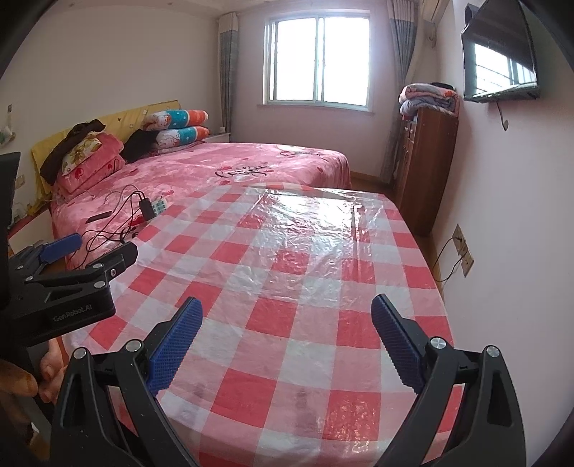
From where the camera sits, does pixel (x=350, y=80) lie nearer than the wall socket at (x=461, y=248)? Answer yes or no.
No.
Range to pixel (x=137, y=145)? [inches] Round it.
About 67 in.
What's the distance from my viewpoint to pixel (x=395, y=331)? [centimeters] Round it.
About 8 cm.
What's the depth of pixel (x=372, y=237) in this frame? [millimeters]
About 423 mm.
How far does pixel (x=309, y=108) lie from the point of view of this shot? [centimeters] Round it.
About 239 cm.
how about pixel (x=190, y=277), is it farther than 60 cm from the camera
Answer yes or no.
No.
